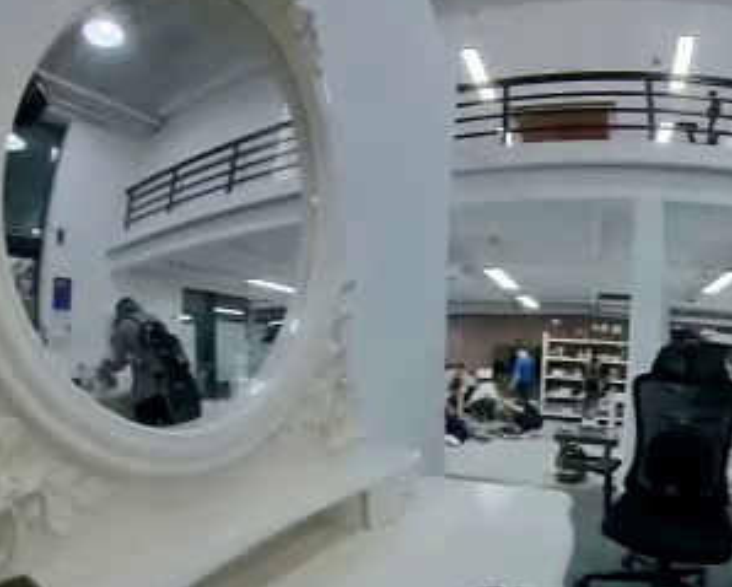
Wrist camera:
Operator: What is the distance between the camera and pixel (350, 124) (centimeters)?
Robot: about 81.5 centimeters
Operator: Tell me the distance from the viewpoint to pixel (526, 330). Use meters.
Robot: about 4.988 meters
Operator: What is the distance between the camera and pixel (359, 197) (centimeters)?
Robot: about 84.1 centimeters
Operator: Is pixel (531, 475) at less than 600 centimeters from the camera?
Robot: yes
